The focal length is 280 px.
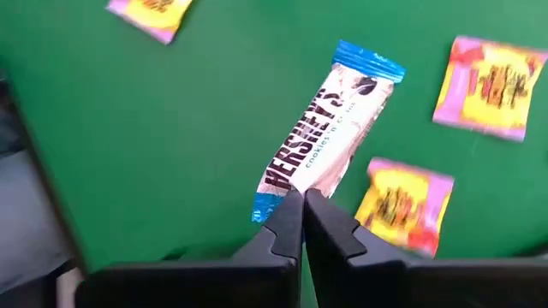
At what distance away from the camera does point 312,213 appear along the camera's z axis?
84 millimetres

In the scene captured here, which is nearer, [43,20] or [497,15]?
[497,15]

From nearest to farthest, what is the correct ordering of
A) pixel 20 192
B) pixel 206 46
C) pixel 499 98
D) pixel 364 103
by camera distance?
pixel 364 103, pixel 499 98, pixel 206 46, pixel 20 192

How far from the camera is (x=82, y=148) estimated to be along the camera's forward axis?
12.48 inches

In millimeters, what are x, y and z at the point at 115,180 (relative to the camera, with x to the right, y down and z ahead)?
(-186, 28, 312)

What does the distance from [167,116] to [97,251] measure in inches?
6.90

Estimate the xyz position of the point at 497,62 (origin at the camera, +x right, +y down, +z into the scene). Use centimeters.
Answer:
(20.2, -8.7, 25.6)

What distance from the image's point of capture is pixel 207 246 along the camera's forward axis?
11.73 inches

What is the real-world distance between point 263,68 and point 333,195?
151mm

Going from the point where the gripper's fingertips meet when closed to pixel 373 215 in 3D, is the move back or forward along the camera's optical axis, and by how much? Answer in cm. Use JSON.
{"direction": "forward", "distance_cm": 15.9}

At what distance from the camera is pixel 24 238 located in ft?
1.516

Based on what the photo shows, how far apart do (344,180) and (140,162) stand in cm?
22.2

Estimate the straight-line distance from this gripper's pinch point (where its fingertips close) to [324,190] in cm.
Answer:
1.2

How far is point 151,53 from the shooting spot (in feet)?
1.007

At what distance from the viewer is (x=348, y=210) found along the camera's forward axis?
280 millimetres

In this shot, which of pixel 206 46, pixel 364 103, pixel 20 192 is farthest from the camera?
pixel 20 192

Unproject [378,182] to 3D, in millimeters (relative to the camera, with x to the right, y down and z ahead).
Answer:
(95, 26, 265)

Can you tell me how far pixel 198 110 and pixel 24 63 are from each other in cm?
22.5

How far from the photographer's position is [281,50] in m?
0.289

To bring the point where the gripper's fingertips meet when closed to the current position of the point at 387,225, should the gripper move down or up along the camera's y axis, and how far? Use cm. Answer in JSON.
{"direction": "down", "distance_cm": 4.9}

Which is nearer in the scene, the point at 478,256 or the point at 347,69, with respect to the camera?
the point at 347,69

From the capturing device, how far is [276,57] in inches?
11.42

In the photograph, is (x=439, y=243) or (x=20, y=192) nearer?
(x=439, y=243)

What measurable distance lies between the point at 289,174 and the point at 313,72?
198mm

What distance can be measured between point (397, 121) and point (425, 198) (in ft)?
0.260

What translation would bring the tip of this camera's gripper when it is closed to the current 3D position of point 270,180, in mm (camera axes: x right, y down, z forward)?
(-14, -8, 5)

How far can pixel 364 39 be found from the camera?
27.9cm
